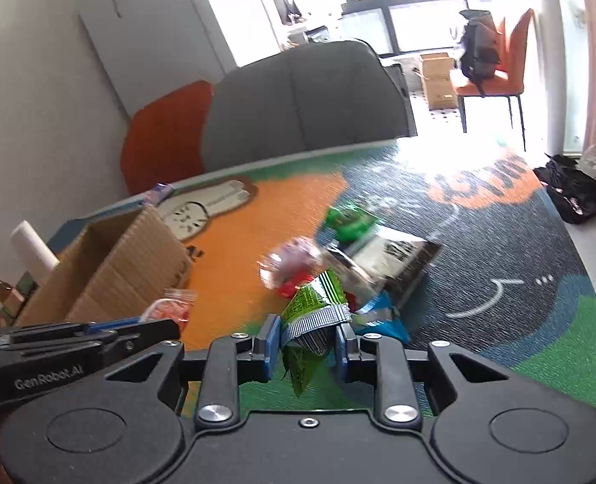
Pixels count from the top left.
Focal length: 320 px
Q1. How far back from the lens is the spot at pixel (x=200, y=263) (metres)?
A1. 0.380 metres

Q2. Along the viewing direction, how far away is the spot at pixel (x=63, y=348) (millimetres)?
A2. 97 millimetres

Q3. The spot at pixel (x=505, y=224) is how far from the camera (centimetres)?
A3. 26.3 centimetres

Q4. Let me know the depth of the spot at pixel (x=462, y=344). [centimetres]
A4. 19.8 centimetres

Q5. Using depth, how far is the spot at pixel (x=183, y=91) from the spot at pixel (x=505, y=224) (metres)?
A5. 0.954 metres

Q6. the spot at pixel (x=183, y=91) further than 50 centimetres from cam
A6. yes

